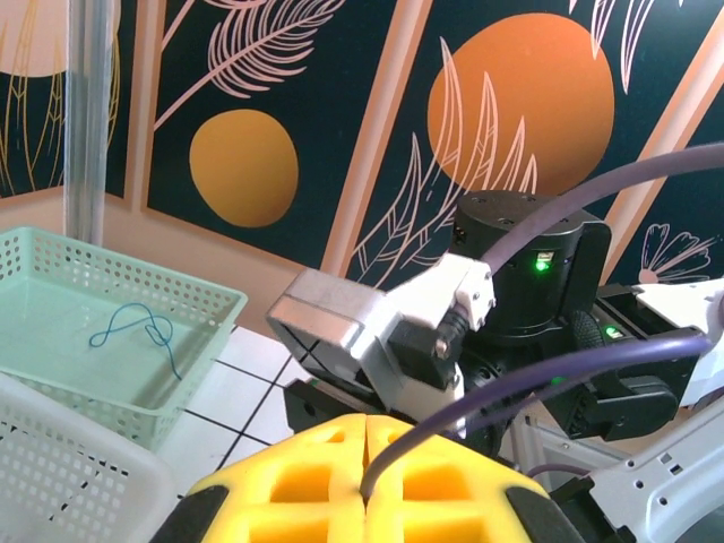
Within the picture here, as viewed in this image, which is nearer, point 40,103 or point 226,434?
point 226,434

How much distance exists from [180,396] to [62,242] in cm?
34.0

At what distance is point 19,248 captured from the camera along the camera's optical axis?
61.8cm

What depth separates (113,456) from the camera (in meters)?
0.342

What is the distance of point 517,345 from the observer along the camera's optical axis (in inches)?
8.40

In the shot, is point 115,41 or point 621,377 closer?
point 621,377

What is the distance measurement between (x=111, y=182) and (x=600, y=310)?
0.741 meters

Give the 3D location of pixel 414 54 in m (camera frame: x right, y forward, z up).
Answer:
(0.070, 0.567, 0.279)

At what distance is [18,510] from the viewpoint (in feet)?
1.225

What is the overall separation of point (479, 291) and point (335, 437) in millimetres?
82

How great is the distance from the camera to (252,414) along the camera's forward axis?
553 millimetres

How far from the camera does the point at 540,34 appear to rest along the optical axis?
52.9cm

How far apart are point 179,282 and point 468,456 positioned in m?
0.623

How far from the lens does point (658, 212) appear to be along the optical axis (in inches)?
22.50

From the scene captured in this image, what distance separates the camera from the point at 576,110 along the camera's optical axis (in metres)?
0.551

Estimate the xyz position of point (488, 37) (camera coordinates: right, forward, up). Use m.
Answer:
(0.157, 0.542, 0.288)

